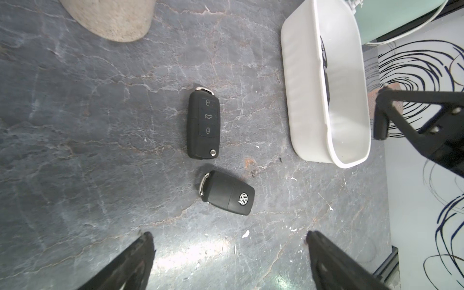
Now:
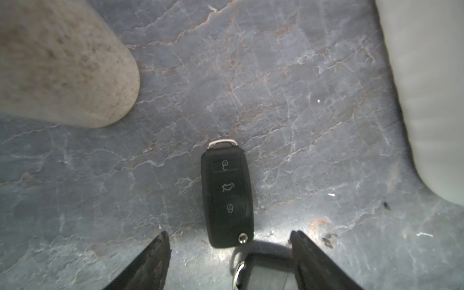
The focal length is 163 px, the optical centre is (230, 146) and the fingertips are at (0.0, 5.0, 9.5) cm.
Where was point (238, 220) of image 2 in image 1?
[211, 140]
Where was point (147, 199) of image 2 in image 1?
[138, 114]
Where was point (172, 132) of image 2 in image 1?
[168, 71]
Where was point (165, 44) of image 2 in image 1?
[172, 10]
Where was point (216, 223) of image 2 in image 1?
[198, 138]
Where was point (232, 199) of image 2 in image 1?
[210, 125]
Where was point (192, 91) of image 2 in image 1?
[187, 51]
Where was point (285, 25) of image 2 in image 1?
[244, 43]
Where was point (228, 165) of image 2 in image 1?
[209, 103]
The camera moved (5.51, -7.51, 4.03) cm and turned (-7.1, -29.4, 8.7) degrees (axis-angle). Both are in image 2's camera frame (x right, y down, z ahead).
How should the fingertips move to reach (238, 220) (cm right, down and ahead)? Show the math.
Match in image 1: (211, 140)
Lens distortion: small
Without the rotation = (211, 140) rotated by (7.1, 29.4, -8.7) degrees = (296, 114)
Shift in y = 114 - 220 = -106 px
Pixels from centre = 114 - 146 = -32 px
Depth = (focal length * move down - pixels from centre * move ahead) / shift = (163 * (-7.51) - (-32) * 4.03) / (-106) = (-1224.13 - (-128.96)) / (-106) = -1095.17 / (-106) = 10.3 cm
Right of the camera ≈ 0.5 cm
Down from the camera ≈ 4.4 cm
From the fingertips = (right, down, depth) - fingertips = (0.5, 4.4, 10.3) - (0.0, 5.0, 9.5) = (0.5, -0.6, 0.8) cm
Would the fingertips close on that exact spot? maybe
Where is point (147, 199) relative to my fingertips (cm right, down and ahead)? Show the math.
Match in image 1: (138, 114)
Lens distortion: small
Without the rotation = (138, 114) rotated by (7.1, 29.4, -8.7) degrees = (224, 105)
Shift in y = 105 - 199 = -94 px
Pixels from centre = 105 - 146 = -41 px
Depth = (focal length * move down - pixels from centre * move ahead) / shift = (163 * (-7.51) - (-41) * 4.03) / (-94) = (-1224.13 - (-165.23)) / (-94) = -1058.9 / (-94) = 11.3 cm
Right of the camera ≈ -5.7 cm
Down from the camera ≈ 3.4 cm
From the fingertips = (right, down, depth) - fingertips = (-5.7, 3.4, 11.3) - (0.0, 5.0, 9.5) = (-5.7, -1.6, 1.8) cm
Would the fingertips close on that exact spot? no
